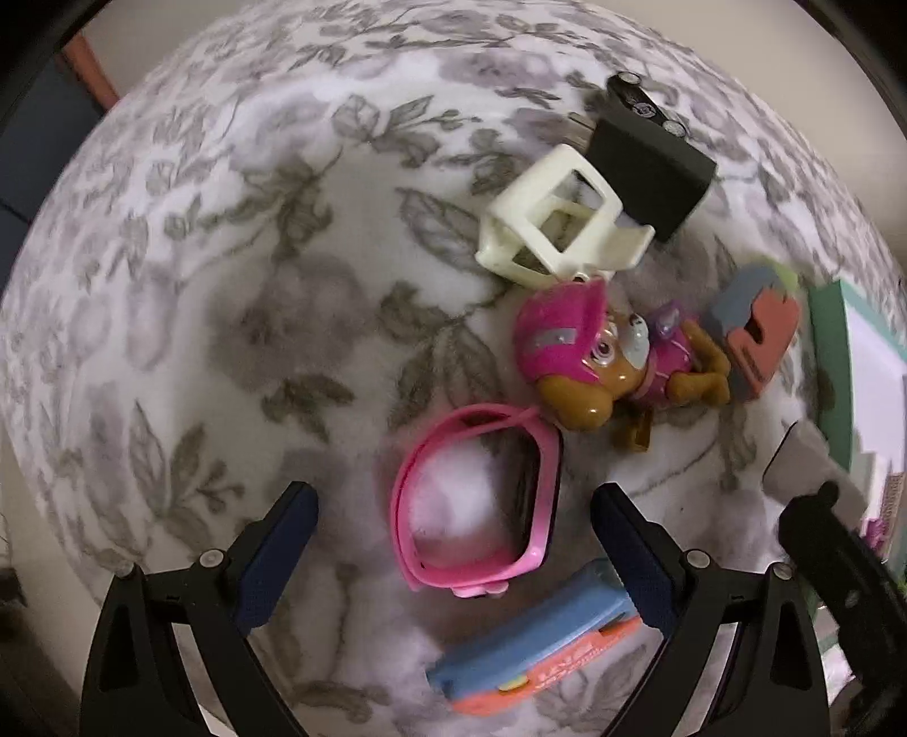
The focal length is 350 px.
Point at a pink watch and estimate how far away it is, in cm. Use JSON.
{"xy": [483, 576], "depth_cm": 9.4}
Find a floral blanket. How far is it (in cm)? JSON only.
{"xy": [247, 295], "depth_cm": 11.9}
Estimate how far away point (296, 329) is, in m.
0.117
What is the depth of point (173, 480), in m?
0.108
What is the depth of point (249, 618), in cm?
5.8
